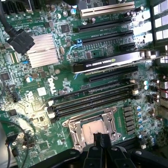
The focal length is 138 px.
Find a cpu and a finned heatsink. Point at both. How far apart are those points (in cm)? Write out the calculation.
Cpu: at (91, 130), depth ≈ 25.0 cm
Finned heatsink: at (43, 49), depth ≈ 20.5 cm
Difference in the image plane ≈ 15.4 cm
Depth difference = 25.0 - 20.5 = 4.5 cm
Straight-line distance = sqrt(difference in the image plane^2 + depth difference^2) = sqrt(15.4^2 + 4.5^2) = 16.0 cm
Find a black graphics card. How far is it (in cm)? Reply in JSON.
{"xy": [112, 62], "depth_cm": 16.7}
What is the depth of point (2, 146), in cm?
24.6
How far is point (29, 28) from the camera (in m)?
0.20
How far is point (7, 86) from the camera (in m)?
0.21
